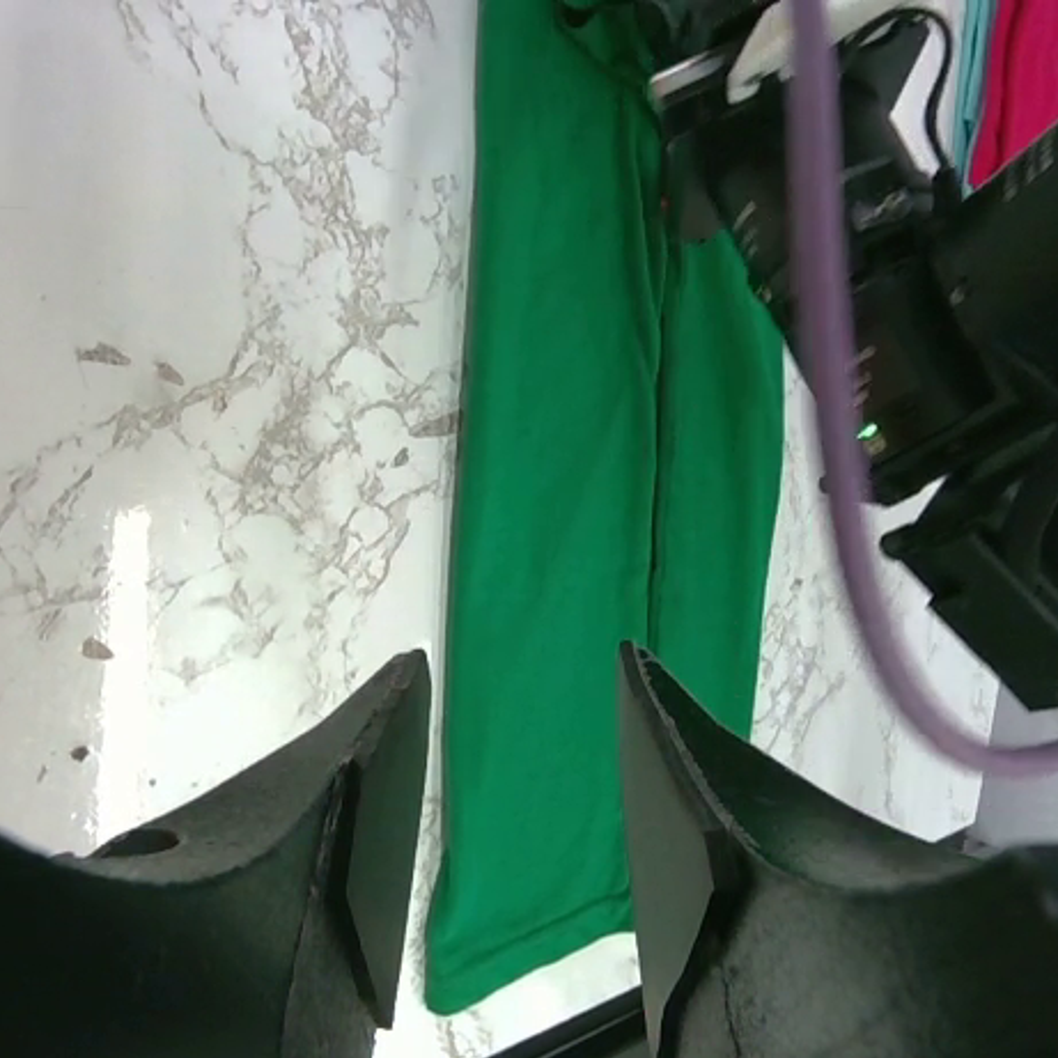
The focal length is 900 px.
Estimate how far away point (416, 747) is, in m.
0.128
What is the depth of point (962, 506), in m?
0.257
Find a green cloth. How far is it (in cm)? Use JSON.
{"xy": [623, 384], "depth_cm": 41.0}
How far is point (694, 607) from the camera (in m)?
0.465
